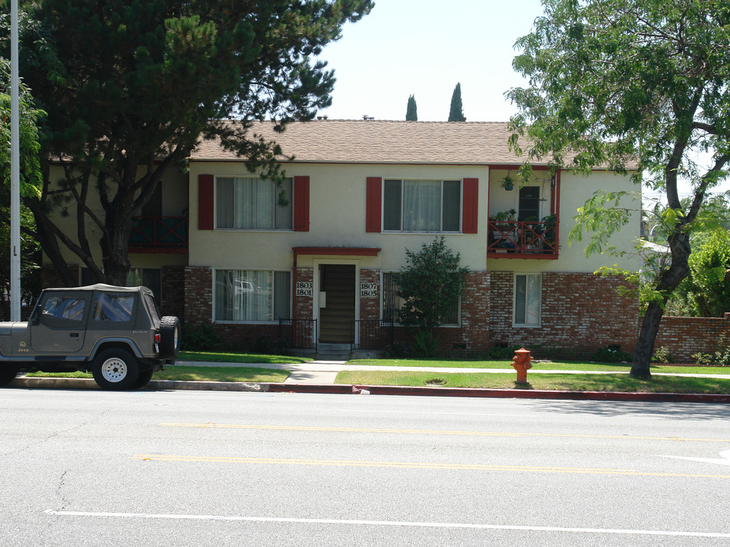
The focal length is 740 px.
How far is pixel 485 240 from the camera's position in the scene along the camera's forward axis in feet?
72.1

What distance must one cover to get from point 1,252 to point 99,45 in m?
8.03

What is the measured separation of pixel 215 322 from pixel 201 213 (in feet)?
11.0

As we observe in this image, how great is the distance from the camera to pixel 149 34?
52.6 ft

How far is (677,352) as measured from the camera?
73.4 ft

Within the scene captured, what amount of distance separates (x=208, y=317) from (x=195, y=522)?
17.2 metres

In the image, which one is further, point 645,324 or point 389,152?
point 389,152

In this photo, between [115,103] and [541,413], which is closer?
[541,413]

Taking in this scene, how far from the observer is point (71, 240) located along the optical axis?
69.8 ft

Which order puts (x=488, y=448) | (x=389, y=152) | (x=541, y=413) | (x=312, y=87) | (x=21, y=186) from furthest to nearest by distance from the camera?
(x=389, y=152)
(x=312, y=87)
(x=21, y=186)
(x=541, y=413)
(x=488, y=448)

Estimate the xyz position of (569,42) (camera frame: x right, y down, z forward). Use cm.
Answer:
(436, -493, 1576)

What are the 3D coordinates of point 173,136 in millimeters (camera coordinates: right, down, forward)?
(-4646, -3333, 17765)

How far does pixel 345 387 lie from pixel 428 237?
26.4 feet

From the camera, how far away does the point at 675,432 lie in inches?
403

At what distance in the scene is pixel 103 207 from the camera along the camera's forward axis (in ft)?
71.0

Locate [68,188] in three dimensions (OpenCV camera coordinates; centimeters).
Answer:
(-792, -229, 1951)

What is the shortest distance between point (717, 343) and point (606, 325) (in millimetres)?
3299

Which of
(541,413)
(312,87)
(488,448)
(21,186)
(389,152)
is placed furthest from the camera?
(389,152)

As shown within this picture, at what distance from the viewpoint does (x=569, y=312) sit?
2262cm

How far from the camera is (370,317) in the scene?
22.1m

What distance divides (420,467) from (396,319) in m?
14.7

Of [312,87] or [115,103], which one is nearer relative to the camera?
[115,103]

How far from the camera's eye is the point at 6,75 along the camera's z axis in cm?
1568
